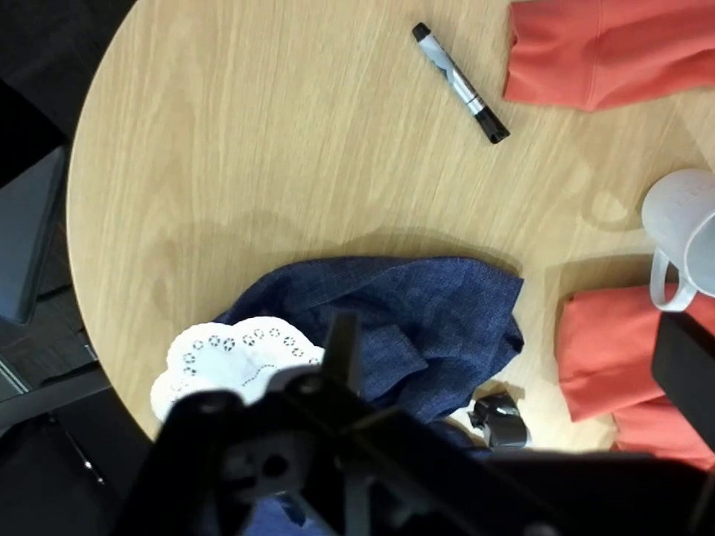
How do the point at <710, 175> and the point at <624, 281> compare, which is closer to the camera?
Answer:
the point at <710, 175>
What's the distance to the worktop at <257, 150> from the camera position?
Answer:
57.3 centimeters
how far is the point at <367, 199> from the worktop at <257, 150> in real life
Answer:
12.4 centimeters
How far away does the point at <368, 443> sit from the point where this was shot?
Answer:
8.9 centimeters
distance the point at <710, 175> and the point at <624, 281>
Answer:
14.1 centimeters
